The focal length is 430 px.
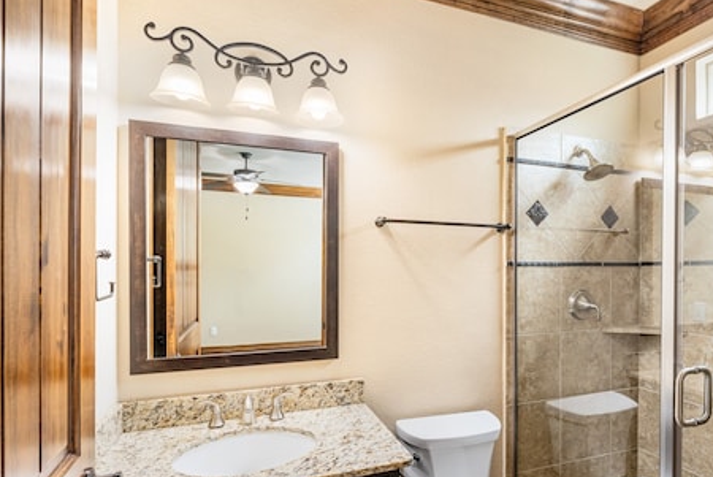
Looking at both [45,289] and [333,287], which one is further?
[333,287]

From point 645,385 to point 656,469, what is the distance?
0.29 meters

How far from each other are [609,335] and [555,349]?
253 millimetres

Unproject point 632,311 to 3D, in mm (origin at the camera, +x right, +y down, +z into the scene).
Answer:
(1077, 283, 1565)

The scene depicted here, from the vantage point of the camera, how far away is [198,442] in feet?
4.62

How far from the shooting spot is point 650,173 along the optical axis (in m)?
1.51

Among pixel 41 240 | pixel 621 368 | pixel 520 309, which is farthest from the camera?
pixel 520 309

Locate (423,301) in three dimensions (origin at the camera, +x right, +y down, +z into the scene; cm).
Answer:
(30, 28, 188)

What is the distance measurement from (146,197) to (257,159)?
15.9 inches

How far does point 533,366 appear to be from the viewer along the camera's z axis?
190cm

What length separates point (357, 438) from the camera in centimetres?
139

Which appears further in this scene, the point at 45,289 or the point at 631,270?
the point at 631,270

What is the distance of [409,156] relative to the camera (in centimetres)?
191

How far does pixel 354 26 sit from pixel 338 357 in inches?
54.0

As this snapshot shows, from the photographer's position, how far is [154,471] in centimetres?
122

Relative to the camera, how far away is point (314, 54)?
1826mm

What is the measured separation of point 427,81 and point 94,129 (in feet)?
4.60

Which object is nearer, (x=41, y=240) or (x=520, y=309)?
(x=41, y=240)

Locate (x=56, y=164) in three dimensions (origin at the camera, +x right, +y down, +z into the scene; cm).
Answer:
(-48, -11, 76)

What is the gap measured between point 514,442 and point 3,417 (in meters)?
1.95

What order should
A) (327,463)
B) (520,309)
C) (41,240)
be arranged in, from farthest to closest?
(520,309) → (327,463) → (41,240)

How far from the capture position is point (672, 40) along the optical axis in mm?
2152

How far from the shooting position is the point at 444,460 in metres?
1.57
